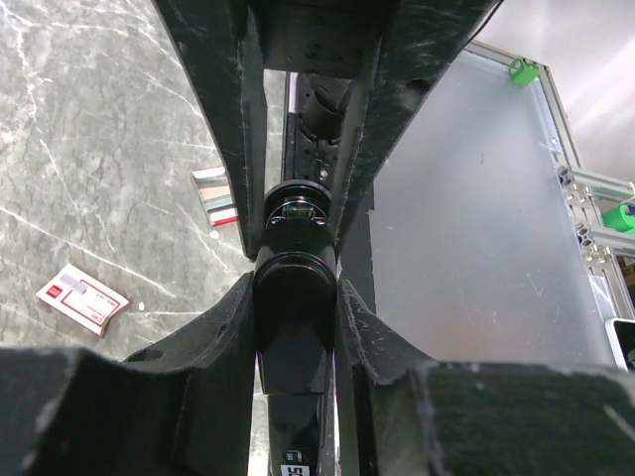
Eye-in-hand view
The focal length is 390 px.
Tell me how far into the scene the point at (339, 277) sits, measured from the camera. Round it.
About 46 cm.
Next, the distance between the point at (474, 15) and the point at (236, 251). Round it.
About 37 cm.
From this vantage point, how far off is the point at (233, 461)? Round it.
About 8 cm.
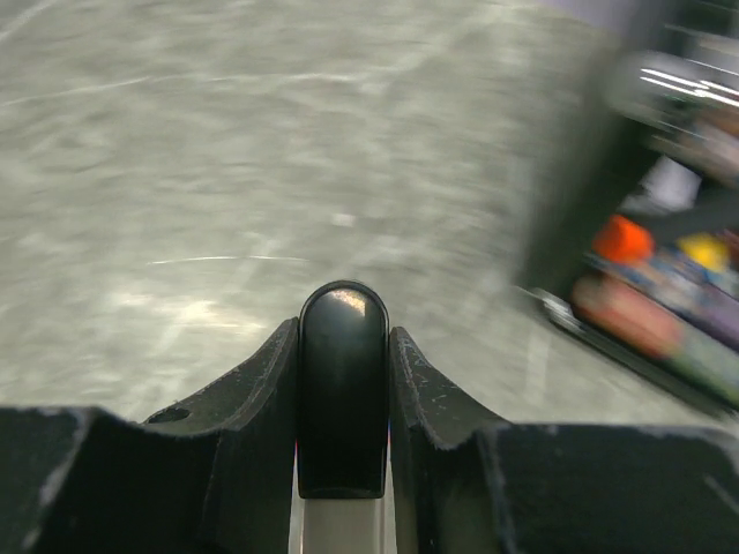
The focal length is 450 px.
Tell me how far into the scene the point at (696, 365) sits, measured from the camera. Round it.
About 35 cm.
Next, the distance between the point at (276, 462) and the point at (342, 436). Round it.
About 5 cm.
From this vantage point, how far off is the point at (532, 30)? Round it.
About 42 cm.
